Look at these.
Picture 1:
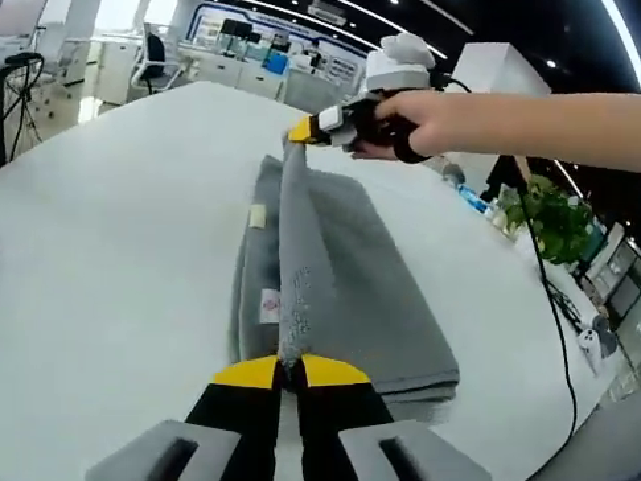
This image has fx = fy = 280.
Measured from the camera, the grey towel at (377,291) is 0.256 m away.
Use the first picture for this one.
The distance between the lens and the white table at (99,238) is 0.170 m.
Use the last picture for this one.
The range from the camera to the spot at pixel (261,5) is 4.746 m.
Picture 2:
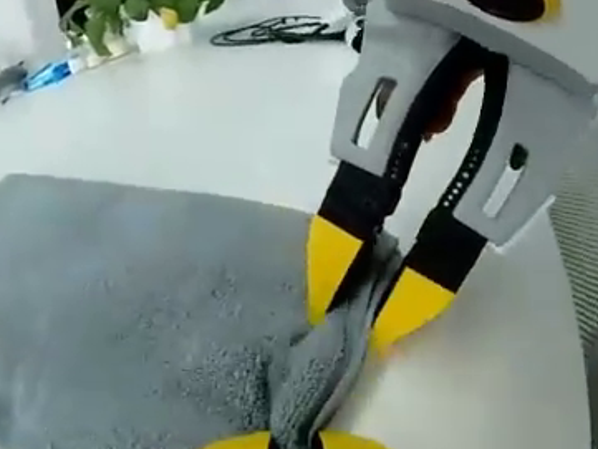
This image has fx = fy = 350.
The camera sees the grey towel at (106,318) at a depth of 0.139 m.
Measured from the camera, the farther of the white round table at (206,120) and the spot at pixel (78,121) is the spot at pixel (78,121).
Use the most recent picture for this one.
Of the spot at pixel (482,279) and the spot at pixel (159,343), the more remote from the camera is the spot at pixel (482,279).
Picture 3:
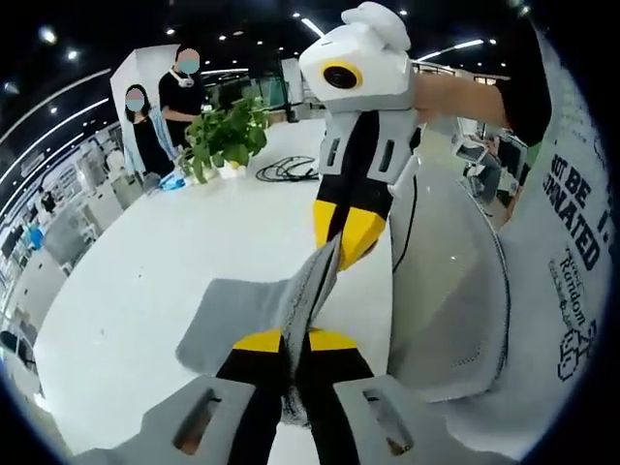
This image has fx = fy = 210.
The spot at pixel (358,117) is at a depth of 0.143 m.
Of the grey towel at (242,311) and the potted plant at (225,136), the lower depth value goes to the grey towel.
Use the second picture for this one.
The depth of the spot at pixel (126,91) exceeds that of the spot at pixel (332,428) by 0.314 m.
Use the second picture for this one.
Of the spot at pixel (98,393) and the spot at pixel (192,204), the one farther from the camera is the spot at pixel (192,204).
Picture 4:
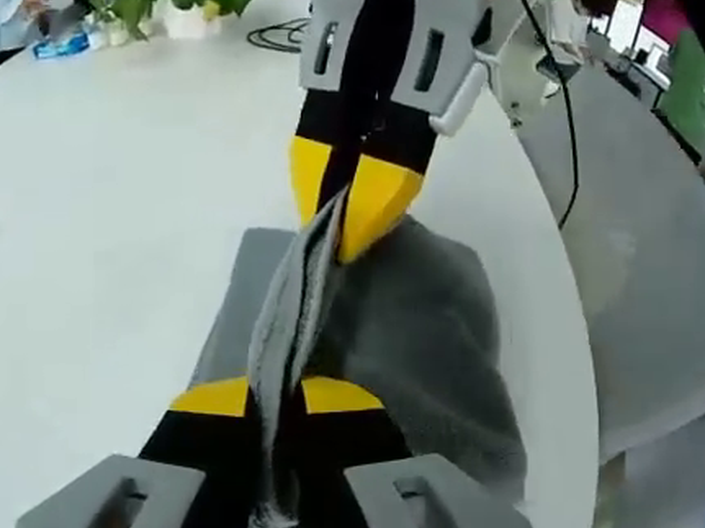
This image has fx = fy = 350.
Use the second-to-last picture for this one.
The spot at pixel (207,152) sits 0.625 m from the camera.
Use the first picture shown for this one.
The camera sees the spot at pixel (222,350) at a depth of 0.156 m.
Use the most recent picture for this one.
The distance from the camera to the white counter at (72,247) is 0.215 m.
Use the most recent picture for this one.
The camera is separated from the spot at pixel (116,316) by 0.195 m.
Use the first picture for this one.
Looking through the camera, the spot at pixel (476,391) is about 0.210 m away.
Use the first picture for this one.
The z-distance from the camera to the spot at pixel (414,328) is 0.229 m.
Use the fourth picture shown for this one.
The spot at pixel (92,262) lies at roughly 0.213 m from the camera.
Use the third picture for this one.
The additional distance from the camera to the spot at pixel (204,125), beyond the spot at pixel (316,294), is 0.480 m.
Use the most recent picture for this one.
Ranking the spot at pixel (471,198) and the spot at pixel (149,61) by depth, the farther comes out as the spot at pixel (149,61).
